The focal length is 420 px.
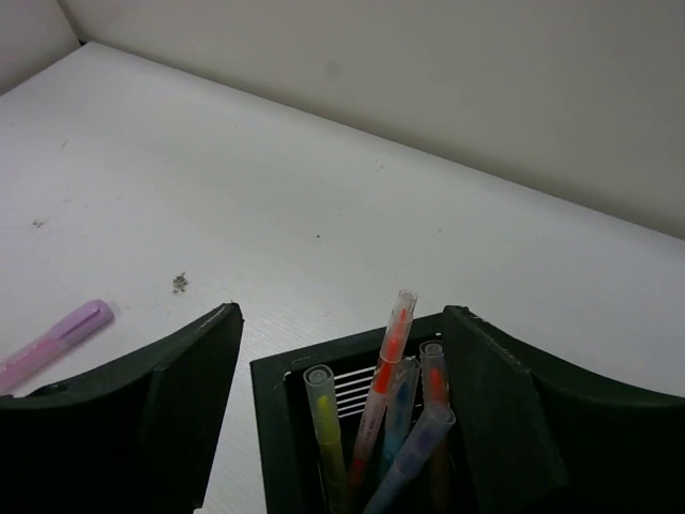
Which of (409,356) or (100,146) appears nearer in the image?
(409,356)

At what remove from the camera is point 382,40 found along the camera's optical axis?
1.281 feet

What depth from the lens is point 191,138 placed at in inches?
20.05

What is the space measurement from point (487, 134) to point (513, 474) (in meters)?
0.370

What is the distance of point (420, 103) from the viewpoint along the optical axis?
420 millimetres

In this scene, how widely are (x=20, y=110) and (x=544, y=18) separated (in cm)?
65.6

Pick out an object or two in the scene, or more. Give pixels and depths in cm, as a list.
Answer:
- black organizer (273, 428): 17.7 cm

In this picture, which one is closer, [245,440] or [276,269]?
[245,440]

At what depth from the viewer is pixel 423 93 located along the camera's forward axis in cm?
41.0

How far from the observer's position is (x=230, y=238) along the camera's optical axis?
0.411 meters

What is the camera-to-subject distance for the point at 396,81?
0.416 metres

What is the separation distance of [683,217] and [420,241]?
0.222 metres

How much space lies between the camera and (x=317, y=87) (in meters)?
0.484

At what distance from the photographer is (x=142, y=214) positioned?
441 mm

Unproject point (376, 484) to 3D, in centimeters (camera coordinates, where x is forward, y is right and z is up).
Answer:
(21.7, 1.9, -11.9)

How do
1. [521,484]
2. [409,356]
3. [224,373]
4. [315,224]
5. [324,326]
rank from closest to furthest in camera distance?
[521,484]
[224,373]
[409,356]
[324,326]
[315,224]

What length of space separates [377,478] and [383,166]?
314mm

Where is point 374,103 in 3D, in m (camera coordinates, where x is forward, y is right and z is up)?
(0.454, 0.038, 0.164)
